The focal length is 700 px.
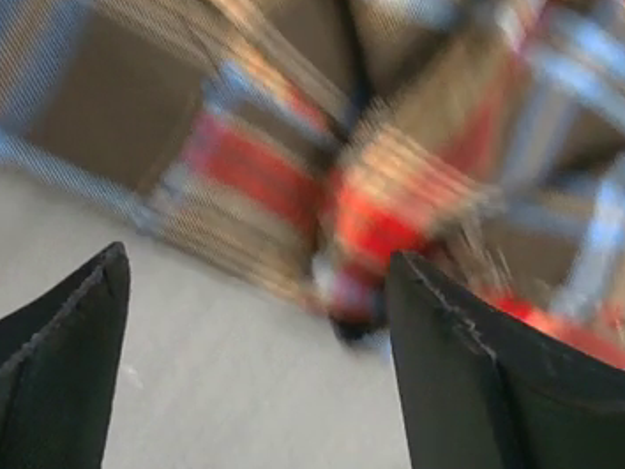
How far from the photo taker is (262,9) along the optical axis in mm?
187

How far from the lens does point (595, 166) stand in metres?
0.242

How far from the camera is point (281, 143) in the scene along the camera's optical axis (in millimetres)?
208

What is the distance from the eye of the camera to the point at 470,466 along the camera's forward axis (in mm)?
93

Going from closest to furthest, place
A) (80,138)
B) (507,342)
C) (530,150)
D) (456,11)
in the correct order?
1. (507,342)
2. (80,138)
3. (456,11)
4. (530,150)

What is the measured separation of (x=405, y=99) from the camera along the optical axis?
20.6 cm

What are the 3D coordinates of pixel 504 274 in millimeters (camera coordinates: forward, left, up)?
(237, -64, -13)

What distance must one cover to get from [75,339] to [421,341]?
2.17 inches

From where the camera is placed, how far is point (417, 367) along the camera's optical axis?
0.121 meters

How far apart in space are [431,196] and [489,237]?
28mm

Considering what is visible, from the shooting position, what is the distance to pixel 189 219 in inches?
8.00

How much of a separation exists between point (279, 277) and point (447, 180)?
0.062 m

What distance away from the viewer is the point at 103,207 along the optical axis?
195 millimetres

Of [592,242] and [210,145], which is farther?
[592,242]

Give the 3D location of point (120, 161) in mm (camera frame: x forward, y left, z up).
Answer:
(187, 53, 20)

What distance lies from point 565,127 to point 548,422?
18.5 cm

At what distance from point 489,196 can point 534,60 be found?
0.151 ft

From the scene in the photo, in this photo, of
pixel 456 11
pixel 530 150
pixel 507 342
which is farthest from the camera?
pixel 530 150

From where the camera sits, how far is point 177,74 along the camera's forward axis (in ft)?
0.605

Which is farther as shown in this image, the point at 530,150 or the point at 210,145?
the point at 530,150

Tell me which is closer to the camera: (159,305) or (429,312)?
(429,312)

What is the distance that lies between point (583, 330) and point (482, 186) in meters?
0.084

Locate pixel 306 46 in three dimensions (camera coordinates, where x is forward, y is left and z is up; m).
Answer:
(0.198, 0.002, 0.055)
